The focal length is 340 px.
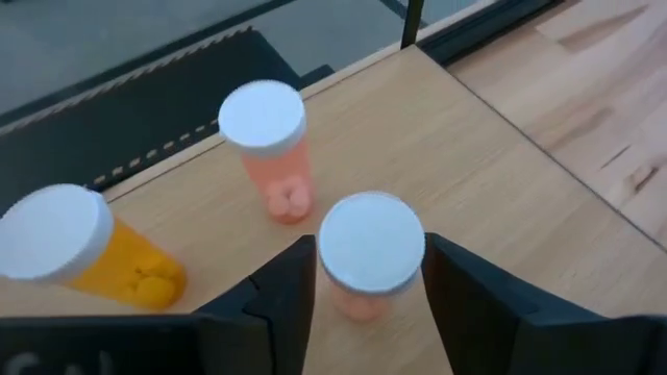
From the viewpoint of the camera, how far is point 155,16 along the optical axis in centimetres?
165.8

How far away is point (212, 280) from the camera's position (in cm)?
14.0

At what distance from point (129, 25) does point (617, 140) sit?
6.584ft

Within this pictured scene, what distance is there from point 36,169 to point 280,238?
5.085 ft

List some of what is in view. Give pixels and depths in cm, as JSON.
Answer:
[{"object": "orange bottle", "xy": [94, 255], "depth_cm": 8.7}, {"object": "white cap", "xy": [372, 245], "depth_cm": 8.2}]

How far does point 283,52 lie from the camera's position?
1.505 metres

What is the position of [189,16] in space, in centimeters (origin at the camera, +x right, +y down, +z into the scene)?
(-73.0, -86.3, 165.2)

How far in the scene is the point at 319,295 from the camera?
5.37 inches

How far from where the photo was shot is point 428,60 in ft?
0.656

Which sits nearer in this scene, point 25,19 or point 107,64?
point 107,64

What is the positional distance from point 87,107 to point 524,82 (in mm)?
1657

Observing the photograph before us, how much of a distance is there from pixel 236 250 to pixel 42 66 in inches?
77.56

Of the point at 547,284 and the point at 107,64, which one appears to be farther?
the point at 107,64

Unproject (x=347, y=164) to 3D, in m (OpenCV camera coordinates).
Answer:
(0.005, -0.013, 0.167)

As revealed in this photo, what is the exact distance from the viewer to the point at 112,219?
0.306 feet

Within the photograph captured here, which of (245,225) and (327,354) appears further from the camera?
(245,225)

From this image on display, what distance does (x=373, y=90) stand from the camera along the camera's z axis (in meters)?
0.190

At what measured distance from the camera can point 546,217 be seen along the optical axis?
15.1 cm
